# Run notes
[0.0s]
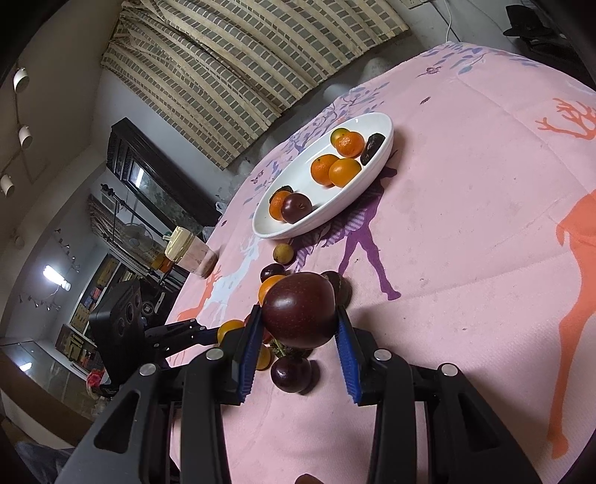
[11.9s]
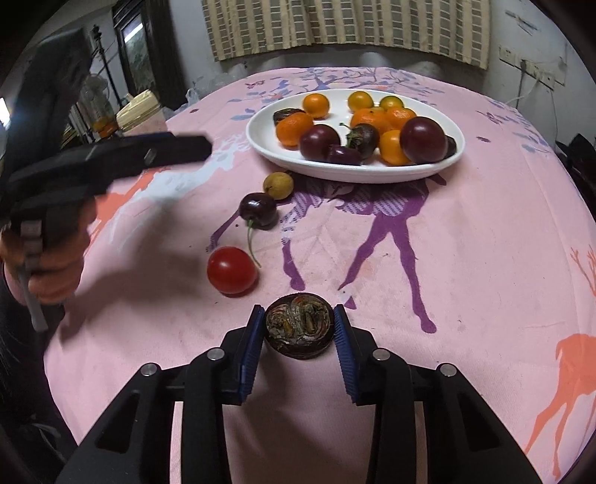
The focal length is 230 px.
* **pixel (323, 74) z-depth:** 19.4 inches
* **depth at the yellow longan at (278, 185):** 7.3 inches
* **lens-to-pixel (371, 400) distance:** 2.5 inches
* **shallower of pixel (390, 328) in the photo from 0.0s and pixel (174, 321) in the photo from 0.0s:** pixel (390, 328) in the photo from 0.0s
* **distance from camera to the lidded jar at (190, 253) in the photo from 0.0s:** 18.5 inches
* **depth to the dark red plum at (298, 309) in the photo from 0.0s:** 4.0 inches
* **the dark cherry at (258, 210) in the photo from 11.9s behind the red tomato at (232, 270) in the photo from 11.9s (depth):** 1.4 inches
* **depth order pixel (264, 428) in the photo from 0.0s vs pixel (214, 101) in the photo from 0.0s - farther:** pixel (214, 101) in the photo from 0.0s
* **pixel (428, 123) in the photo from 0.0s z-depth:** 8.9 inches
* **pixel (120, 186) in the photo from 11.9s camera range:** 11.4 inches
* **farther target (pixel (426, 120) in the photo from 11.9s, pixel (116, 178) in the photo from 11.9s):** pixel (426, 120) in the photo from 11.9s
